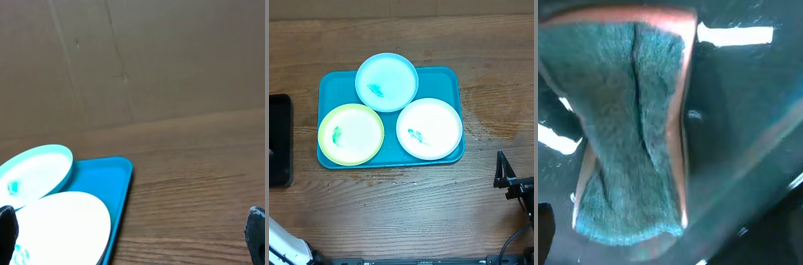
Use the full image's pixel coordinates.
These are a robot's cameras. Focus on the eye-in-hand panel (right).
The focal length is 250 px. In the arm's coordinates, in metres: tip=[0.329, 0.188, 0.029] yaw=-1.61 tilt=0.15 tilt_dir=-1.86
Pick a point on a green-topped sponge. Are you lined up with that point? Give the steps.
Green-topped sponge: at (631, 121)
Spot straight below the gripper: (667, 190)
Gap right in the image ≈ -0.013 m
Gap up in the image ≈ 0.033 m
Image right, in the arm's axes = (cos(yaw), sin(yaw)) = (cos(-1.61), sin(-1.61)) = (-0.039, -0.999)
Image up, in the arm's axes = (-sin(yaw), cos(yaw)) = (0.999, -0.039)
Move = gap right × image right + gap up × image up = -0.013 × (-0.039, -0.999) + 0.033 × (0.999, -0.039) = (0.033, 0.012) m
Target = tip + move = (0.329, 0.188) + (0.033, 0.012) = (0.362, 0.200) m
Length of the move = √(0.033² + 0.012²) = 0.035 m
Lined up (within 0.02 m)? 0.035 ≥ 0.02, so no
